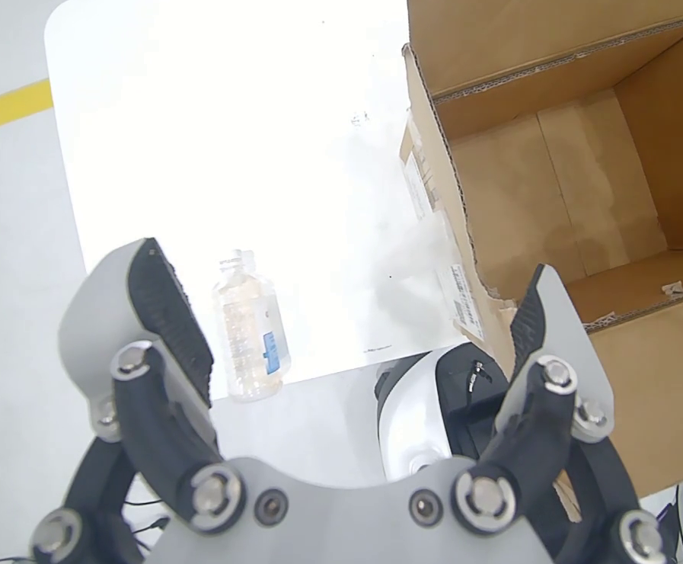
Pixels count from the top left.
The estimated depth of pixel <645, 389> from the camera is 274 mm.
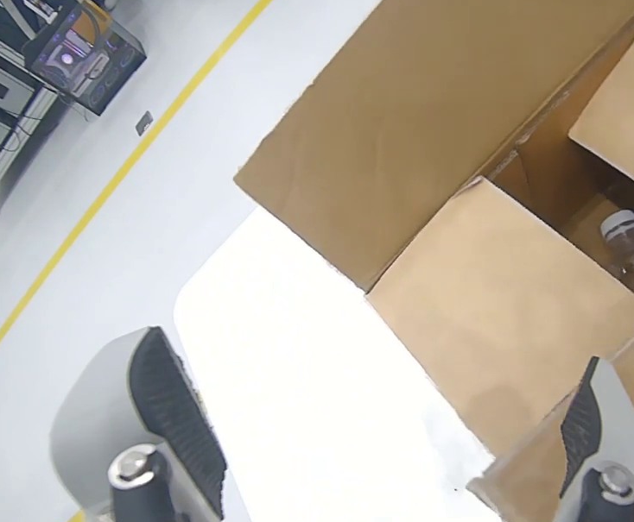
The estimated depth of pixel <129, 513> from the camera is 68 mm.
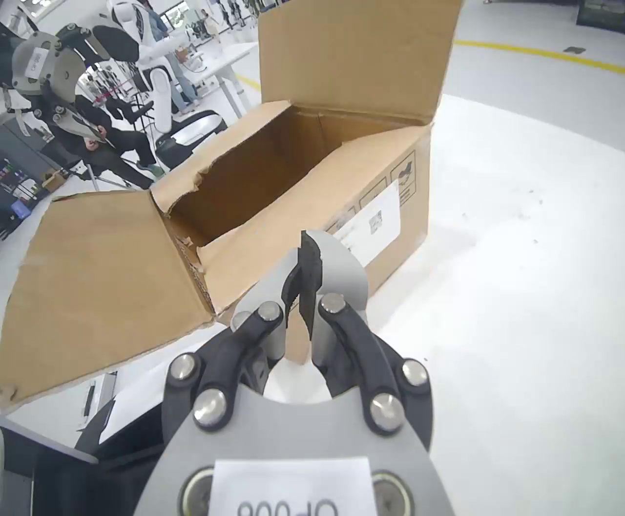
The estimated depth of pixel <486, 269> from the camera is 257 mm.
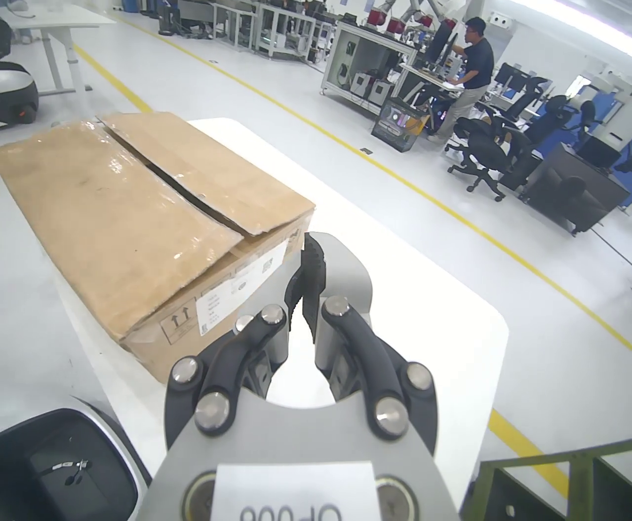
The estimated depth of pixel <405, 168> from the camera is 2400 mm.
